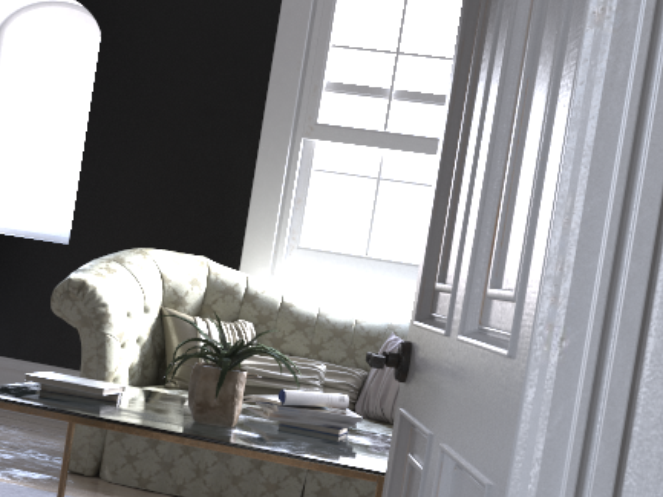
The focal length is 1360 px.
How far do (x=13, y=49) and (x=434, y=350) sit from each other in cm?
699

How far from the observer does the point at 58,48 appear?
8.68 metres

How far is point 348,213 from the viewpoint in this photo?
25.9 feet

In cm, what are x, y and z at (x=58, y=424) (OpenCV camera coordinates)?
(-164, 106, 804)

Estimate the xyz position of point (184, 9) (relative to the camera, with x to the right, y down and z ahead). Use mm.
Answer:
(-887, -1435, 8172)

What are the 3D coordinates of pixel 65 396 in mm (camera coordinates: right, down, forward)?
(-936, 522, 4703)

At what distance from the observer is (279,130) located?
7.88 m

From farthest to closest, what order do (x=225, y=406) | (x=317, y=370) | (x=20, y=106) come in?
(x=20, y=106)
(x=317, y=370)
(x=225, y=406)

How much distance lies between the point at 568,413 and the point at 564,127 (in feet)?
2.61

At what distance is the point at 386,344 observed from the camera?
702 cm

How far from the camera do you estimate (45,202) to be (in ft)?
28.3

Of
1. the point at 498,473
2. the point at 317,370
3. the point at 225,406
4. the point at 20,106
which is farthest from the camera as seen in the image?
the point at 20,106

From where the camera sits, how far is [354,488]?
6.15m

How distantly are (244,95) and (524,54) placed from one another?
6131 millimetres

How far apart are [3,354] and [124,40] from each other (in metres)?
2.07

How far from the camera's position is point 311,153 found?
793 cm

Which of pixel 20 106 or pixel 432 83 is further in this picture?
pixel 20 106

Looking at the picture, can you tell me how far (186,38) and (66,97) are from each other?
1.00m

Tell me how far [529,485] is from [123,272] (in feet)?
20.0

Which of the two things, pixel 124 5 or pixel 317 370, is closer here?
pixel 317 370

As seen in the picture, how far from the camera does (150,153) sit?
26.8 feet

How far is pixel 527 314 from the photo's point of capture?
1.63 metres

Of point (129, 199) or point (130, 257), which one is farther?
point (129, 199)
